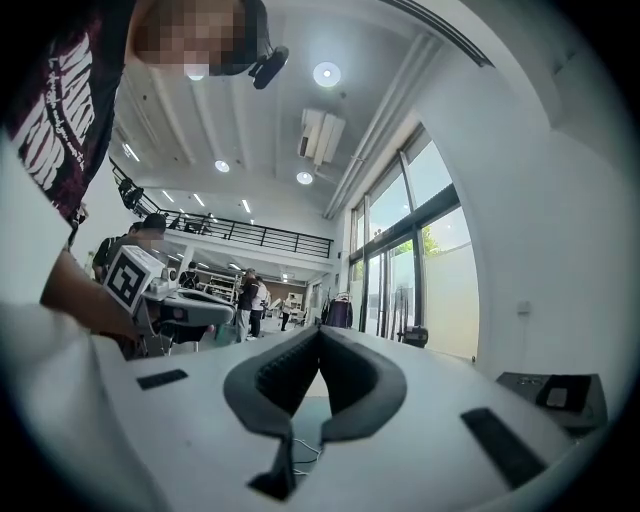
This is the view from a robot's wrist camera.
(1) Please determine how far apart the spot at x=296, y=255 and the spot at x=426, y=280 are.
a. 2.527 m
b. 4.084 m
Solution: b.
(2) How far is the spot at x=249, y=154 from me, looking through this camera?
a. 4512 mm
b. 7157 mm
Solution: a.
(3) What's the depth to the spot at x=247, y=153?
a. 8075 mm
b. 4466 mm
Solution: b.
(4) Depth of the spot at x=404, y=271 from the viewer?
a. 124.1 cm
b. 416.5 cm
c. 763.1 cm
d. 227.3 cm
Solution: d.
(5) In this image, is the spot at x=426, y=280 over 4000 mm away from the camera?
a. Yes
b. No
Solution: b.
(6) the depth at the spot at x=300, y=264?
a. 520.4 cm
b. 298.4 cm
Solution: a.
